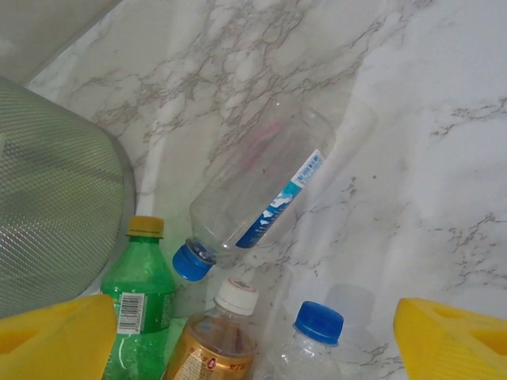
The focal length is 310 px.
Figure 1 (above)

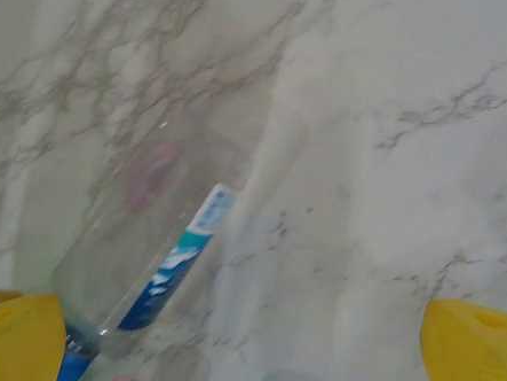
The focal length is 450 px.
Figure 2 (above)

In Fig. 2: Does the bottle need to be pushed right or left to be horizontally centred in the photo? Right
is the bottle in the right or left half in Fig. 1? Left
